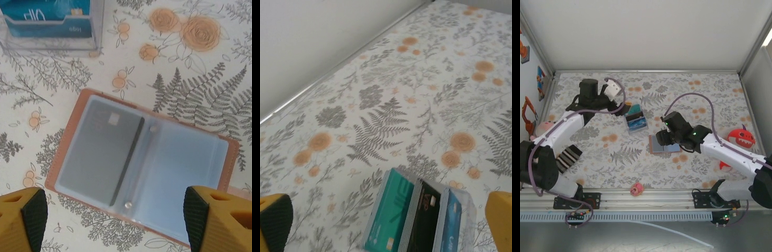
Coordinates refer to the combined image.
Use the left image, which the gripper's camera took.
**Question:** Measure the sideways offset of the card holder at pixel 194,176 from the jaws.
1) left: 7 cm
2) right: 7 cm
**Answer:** 2

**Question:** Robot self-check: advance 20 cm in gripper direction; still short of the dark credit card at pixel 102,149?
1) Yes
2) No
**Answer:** 2

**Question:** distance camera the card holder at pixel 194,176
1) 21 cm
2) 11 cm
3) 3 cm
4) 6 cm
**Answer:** 1

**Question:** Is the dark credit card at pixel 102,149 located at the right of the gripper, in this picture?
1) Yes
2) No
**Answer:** 2

